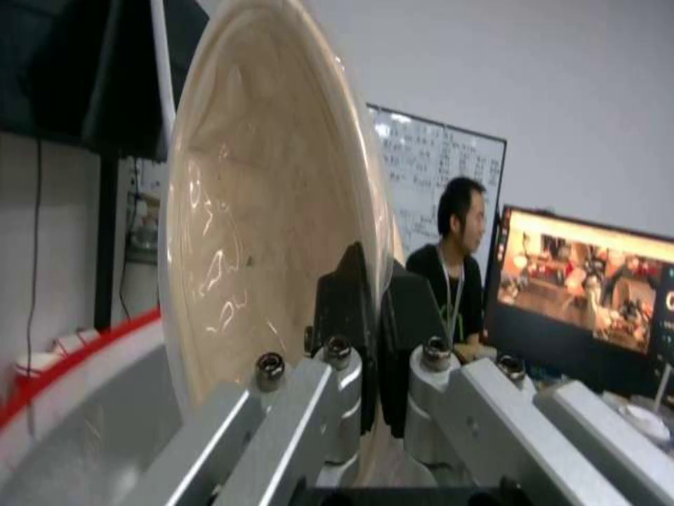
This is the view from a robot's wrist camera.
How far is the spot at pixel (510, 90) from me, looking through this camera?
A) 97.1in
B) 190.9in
A) 97.1in

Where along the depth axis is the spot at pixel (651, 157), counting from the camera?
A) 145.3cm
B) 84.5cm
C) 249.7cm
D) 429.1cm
C) 249.7cm

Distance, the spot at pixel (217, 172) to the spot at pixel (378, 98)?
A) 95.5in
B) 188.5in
A) 95.5in

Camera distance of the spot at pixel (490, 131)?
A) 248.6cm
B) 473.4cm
A) 248.6cm

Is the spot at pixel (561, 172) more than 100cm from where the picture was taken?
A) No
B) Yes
B) Yes

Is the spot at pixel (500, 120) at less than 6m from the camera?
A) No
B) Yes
B) Yes

